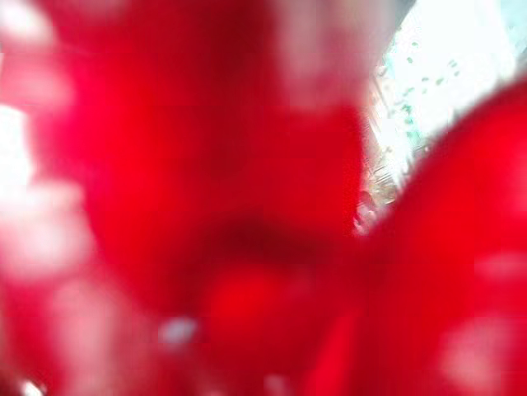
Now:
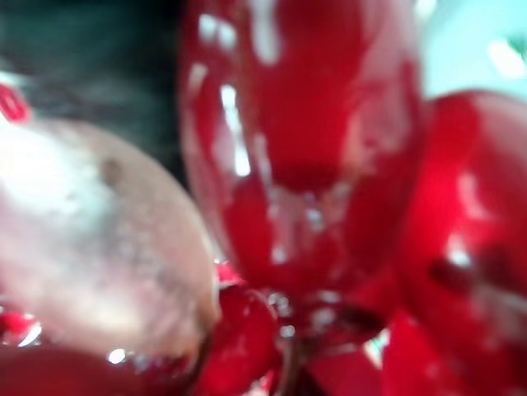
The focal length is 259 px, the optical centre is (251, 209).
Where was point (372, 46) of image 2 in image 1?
moved
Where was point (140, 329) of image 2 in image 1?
out of view
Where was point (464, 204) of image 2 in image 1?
out of view
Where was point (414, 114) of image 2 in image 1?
moved
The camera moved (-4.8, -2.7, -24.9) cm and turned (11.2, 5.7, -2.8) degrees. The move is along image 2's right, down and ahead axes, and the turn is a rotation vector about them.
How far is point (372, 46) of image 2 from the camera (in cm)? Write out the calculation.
Match in image 1: it moved, so can't triangulate
Estimated depth: about 5.2 cm
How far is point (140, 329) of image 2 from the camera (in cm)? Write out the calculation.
Match in image 1: out of view, so can't triangulate
Estimated depth: about 4.9 cm
